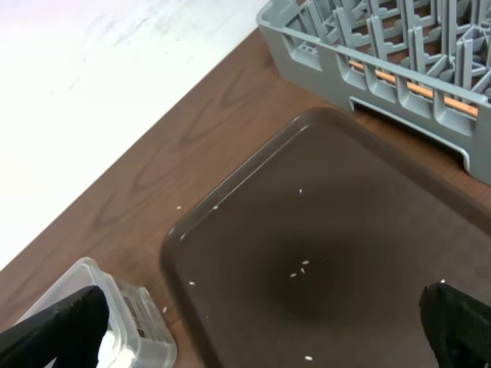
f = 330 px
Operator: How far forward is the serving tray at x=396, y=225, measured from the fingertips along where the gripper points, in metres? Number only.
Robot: 0.208
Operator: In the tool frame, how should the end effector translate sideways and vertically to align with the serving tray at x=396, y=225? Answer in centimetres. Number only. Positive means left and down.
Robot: [-13.1, 10.9]
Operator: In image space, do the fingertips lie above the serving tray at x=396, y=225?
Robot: no
